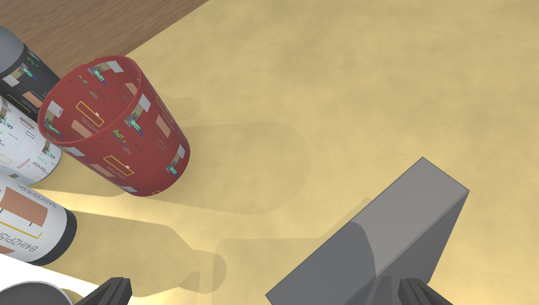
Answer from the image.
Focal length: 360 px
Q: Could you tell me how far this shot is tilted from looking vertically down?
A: 36 deg
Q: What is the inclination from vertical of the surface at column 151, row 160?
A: 3 deg
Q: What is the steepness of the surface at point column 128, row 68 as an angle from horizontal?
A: 88 deg
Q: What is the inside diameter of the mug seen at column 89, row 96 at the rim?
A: 93 millimetres
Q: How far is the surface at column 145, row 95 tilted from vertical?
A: 1 deg
